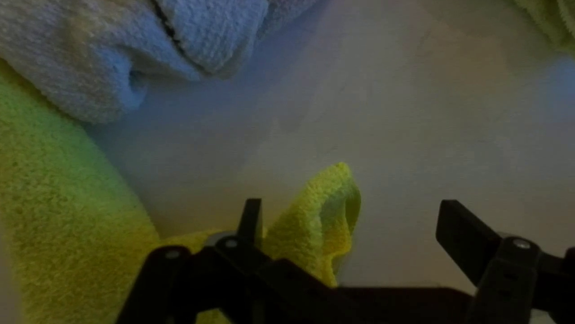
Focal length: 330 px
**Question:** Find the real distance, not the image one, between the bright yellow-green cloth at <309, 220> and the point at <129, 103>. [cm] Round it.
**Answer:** 11 centimetres

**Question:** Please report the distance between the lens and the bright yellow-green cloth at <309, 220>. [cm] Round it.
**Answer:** 15 centimetres

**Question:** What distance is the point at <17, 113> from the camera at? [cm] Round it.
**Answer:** 15 centimetres

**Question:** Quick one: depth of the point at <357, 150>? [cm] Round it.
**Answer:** 20 centimetres

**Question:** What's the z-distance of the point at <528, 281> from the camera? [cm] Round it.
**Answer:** 9 centimetres

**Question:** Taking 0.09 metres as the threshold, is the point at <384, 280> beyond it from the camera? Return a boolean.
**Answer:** true

